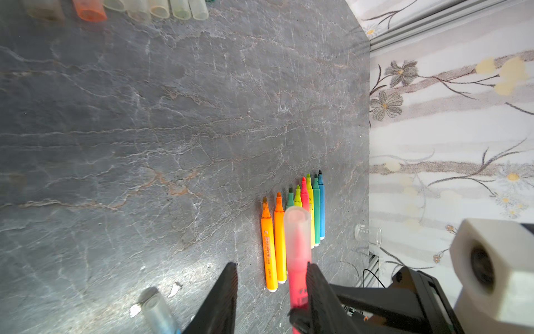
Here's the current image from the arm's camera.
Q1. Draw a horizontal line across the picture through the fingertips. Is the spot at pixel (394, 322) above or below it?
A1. The spot at pixel (394, 322) appears below the fingertips in the picture.

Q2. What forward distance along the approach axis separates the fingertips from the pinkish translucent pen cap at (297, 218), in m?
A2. That'd be 0.020 m.

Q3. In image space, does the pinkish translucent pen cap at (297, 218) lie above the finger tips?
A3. Yes.

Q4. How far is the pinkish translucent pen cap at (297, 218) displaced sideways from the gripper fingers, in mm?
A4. Should be 15 mm to the right.

